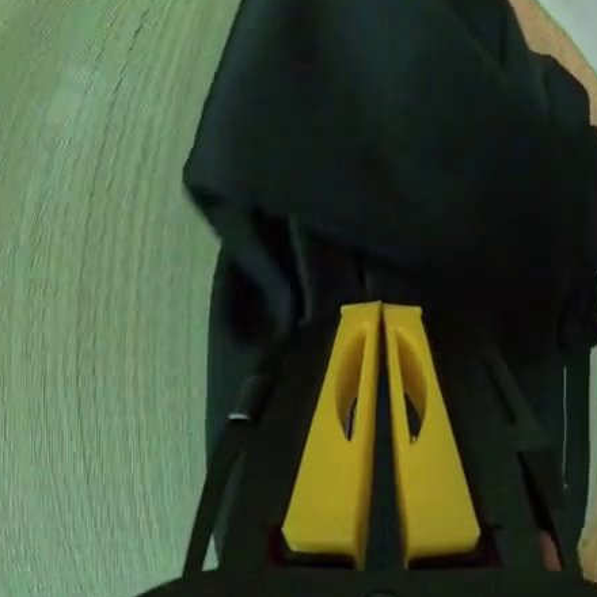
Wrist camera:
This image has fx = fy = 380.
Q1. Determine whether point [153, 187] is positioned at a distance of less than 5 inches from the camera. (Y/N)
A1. N

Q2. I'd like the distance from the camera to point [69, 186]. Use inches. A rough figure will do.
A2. 8

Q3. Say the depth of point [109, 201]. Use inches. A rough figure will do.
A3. 9

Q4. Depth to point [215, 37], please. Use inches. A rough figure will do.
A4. 10

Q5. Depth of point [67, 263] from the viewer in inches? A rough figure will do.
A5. 8

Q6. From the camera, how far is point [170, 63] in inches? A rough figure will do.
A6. 9

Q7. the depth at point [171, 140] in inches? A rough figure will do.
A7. 9

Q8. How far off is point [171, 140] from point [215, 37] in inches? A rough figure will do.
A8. 4

